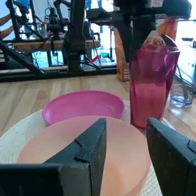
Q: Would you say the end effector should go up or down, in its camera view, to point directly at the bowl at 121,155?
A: Should be down.
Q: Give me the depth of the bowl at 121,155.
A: Looks like 286 mm.
